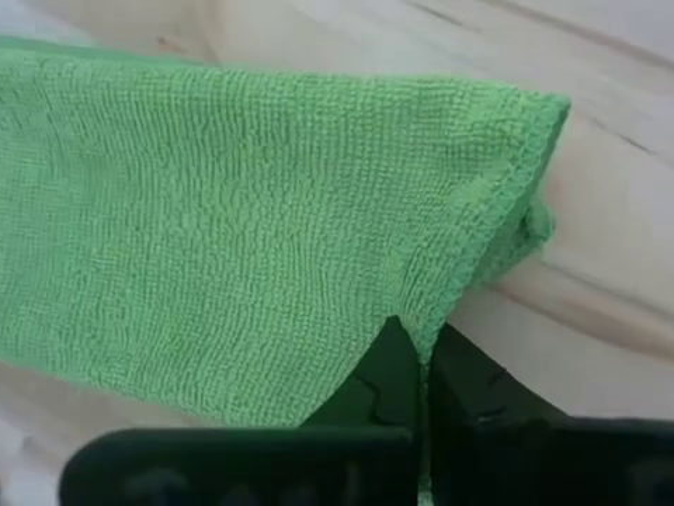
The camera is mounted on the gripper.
Find the depth of pixel column 76, row 26. (Unit: millimetres) Number only.

151

Pixel column 583, row 287 further away than pixel column 138, row 331? (Y/N)

N.

Let me know the depth of pixel column 513, row 189. (Unit: millimetres) Number only.

102

Could you estimate how far pixel column 452, row 170 is from the camera? (Unit: millimetres) Number only.

110

how far away is pixel column 583, row 287 from pixel column 138, row 331
(Unit: millimetres) Number only.

128

Say the depth of pixel column 271, row 315. (Unit: millimetres) Number only.

130

